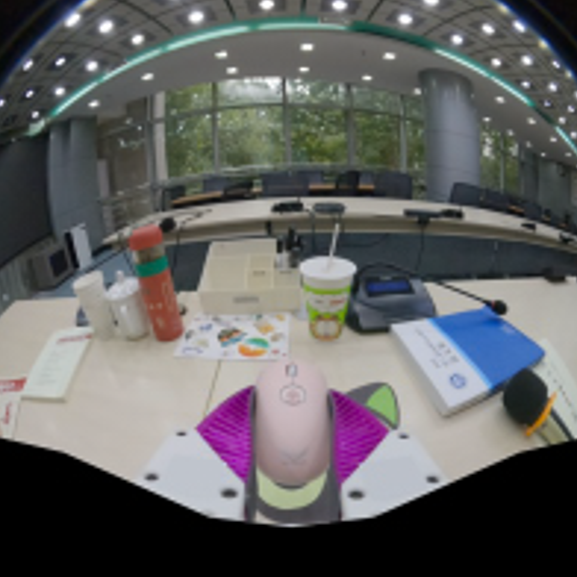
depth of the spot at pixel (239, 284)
55.5 centimeters

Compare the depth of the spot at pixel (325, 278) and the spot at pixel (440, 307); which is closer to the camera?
the spot at pixel (325, 278)

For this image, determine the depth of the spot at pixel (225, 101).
397.5 centimeters

